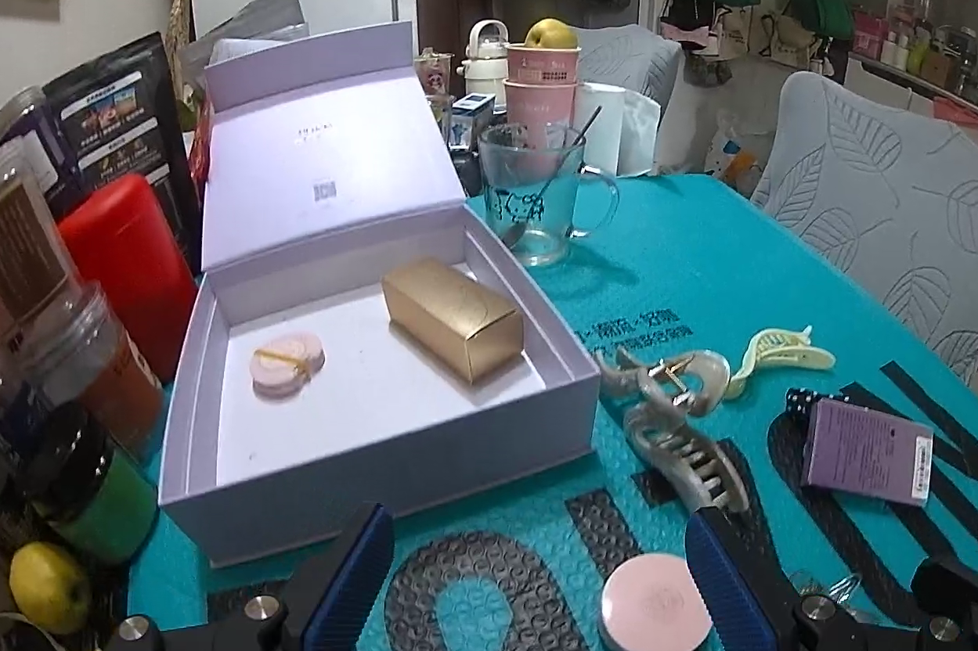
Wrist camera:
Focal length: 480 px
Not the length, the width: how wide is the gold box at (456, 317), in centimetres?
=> The gold box at (456, 317): about 5.3 cm.
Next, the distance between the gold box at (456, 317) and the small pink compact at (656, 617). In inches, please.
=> I'd say 7.7 in.
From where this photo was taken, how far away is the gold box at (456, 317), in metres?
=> The depth is 0.280 m.
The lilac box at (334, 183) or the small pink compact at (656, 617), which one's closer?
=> It's the small pink compact.
